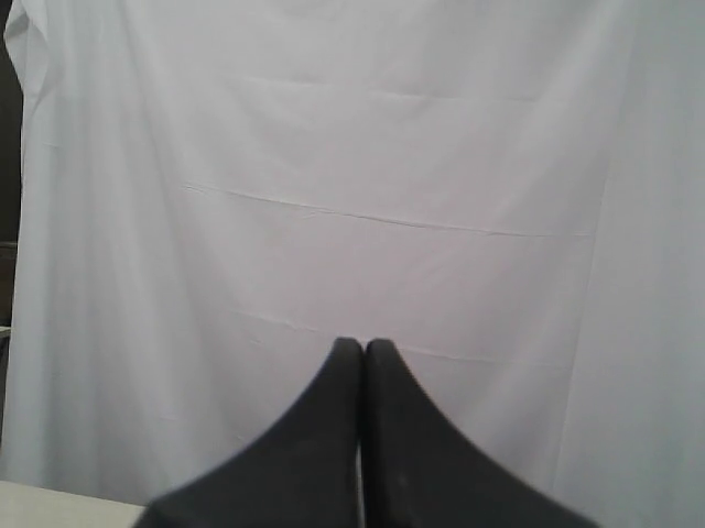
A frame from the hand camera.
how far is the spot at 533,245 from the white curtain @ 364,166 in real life Around 35.5 centimeters, point to point.
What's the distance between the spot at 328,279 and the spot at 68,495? Roughly 56.4 centimeters in a straight line.
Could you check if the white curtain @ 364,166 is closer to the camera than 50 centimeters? no
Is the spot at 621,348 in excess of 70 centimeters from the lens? yes
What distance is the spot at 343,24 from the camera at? 99.5 centimeters from the camera.
